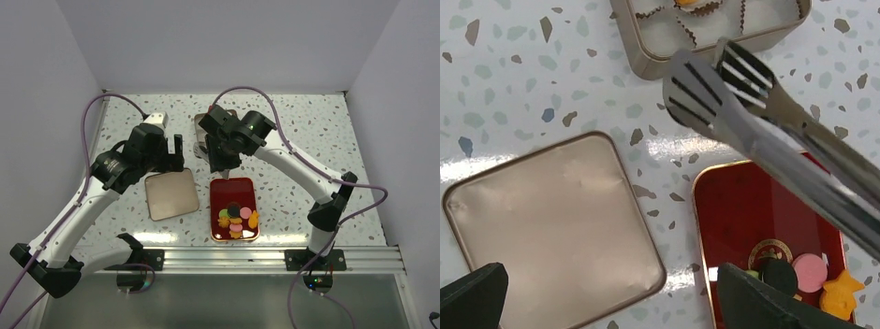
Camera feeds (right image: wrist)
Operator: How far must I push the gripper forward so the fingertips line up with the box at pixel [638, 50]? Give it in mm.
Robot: Close to 266 millimetres.
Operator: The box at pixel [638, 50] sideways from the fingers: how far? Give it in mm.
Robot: 18 millimetres to the right, approximately.
